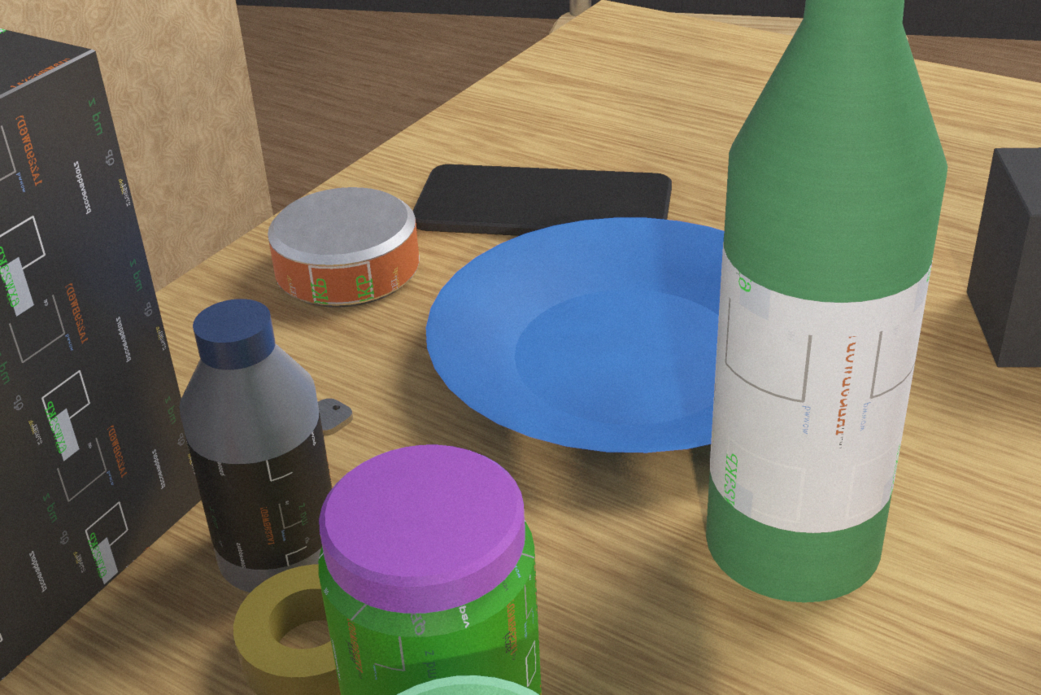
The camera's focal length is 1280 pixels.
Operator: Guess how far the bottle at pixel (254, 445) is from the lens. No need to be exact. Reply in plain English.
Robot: The camera sees the bottle at pixel (254, 445) at a depth of 50 centimeters.
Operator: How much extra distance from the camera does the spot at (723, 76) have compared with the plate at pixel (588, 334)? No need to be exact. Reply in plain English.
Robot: The depth of the spot at (723, 76) exceeds that of the plate at pixel (588, 334) by 27 centimeters.
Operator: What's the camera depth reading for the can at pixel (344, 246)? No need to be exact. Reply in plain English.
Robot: The depth at the can at pixel (344, 246) is 71 centimeters.
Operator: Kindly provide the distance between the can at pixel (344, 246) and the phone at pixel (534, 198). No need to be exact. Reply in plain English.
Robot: Measured in 3D, the distance from the can at pixel (344, 246) to the phone at pixel (534, 198) is 15 centimeters.
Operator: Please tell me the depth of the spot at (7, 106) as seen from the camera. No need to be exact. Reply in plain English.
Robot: The estimated depth of the spot at (7, 106) from the camera is 45 centimeters.
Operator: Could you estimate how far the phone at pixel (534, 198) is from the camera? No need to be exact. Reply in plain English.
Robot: The distance from the camera to the phone at pixel (534, 198) is 81 centimeters.
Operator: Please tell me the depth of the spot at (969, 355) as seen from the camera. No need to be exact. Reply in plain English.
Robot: The distance between the camera and the spot at (969, 355) comes out to 67 centimeters.
